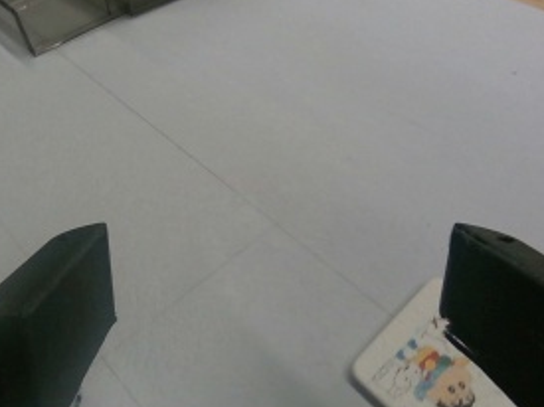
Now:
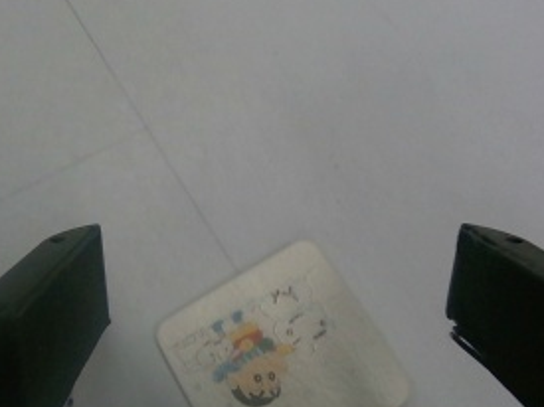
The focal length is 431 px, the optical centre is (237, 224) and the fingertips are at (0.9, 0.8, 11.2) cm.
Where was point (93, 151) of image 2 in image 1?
[242, 247]
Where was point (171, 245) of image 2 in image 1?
[332, 305]
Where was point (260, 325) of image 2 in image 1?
[434, 347]
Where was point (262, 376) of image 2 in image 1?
[454, 387]
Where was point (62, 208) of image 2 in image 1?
[233, 294]
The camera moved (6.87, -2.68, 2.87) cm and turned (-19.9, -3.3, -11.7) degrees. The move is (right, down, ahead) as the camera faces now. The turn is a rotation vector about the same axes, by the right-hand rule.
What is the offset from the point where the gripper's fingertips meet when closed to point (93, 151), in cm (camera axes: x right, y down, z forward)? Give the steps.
In image 1: (242, 247)
Lens distortion: small
Corrected for the turn = (242, 247) rotated by (19.9, 3.3, 11.7) degrees = (279, 98)
Parallax in x = 279 - 93 = 186 px
Pixels from centre = 279 - 237 = 42 px
Depth = (focal length × move right - pixels from centre × move ahead) / parallax = (431 × 6.87 - 42 × 2.87) / 186 = (2960.97 - 120.54) / 186 = 2840.43 / 186 = 15.3 cm
Right of the camera = (x - centre x) × depth / focal length = (93 - 237) × 15.3 / 431 = -5.1 cm
Down from the camera = (y - centre y) × depth / focal length = (151 - 224) × 15.3 / 431 = -2.6 cm
Offset = (right, down, depth) - fingertips = (-5.1, -2.6, 15.3) - (0.9, 0.8, 11.2) = (-6.0, -3.4, 4.1) cm
Between the fingers? no
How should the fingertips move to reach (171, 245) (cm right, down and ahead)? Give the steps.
In image 1: (332, 305)
Lens distortion: small
Corrected for the turn = (332, 305) rotated by (19.9, 3.3, 11.7) degrees = (354, 175)
Parallax in x = 354 - 171 = 183 px
Pixels from centre = 354 - 237 = 117 px
Depth = (focal length × move right - pixels from centre × move ahead) / parallax = (431 × 6.87 - 117 × 2.87) / 183 = (2960.97 - 335.79) / 183 = 2625.18 / 183 = 14.3 cm
Right of the camera = (x - centre x) × depth / focal length = (171 - 237) × 14.3 / 431 = -2.2 cm
Down from the camera = (y - centre y) × depth / focal length = (245 - 224) × 14.3 / 431 = 0.7 cm
Offset = (right, down, depth) - fingertips = (-2.2, 0.7, 14.3) - (0.9, 0.8, 11.2) = (-3.1, -0.1, 3.1) cm
Between the fingers? no
